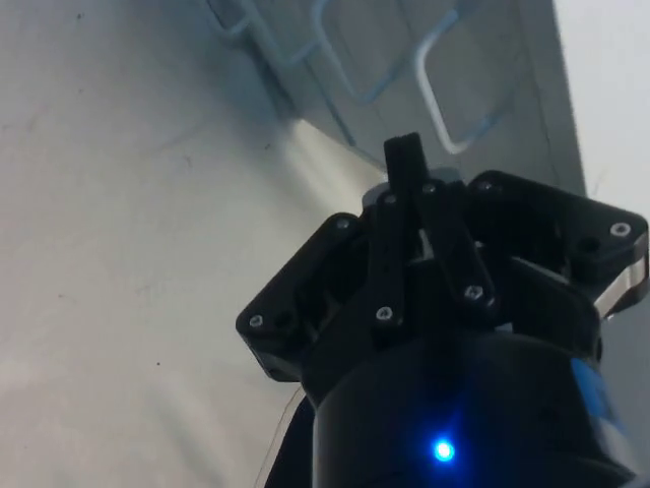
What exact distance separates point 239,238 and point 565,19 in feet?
1.466

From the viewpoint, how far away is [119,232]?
1.796 feet

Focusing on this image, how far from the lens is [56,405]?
0.601 m

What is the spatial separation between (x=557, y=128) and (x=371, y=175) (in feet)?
1.375

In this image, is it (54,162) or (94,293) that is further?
(94,293)

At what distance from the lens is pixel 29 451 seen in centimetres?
61.1

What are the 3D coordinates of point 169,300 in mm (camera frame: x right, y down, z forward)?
(-157, 45, 617)

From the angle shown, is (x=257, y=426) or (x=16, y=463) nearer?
(x=16, y=463)

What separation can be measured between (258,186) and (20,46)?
0.241 metres

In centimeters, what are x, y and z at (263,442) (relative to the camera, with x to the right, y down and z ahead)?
(-8.5, 25.1, 82.9)

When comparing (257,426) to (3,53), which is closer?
(3,53)

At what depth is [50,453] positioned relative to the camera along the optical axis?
62.7cm

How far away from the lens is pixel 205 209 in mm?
587

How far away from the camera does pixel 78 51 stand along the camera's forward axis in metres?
0.455

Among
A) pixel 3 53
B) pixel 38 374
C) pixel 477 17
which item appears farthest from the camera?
pixel 38 374

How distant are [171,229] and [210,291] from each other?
0.304ft

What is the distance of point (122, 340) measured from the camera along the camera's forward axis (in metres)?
0.608

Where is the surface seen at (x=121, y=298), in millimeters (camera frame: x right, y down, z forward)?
(-193, 41, 583)

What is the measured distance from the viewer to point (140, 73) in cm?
48.9

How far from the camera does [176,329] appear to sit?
2.102 ft

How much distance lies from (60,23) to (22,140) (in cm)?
9.0

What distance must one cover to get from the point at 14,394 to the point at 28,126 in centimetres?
25.5

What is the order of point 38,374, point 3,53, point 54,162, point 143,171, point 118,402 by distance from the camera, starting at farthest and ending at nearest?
point 118,402 → point 38,374 → point 143,171 → point 54,162 → point 3,53
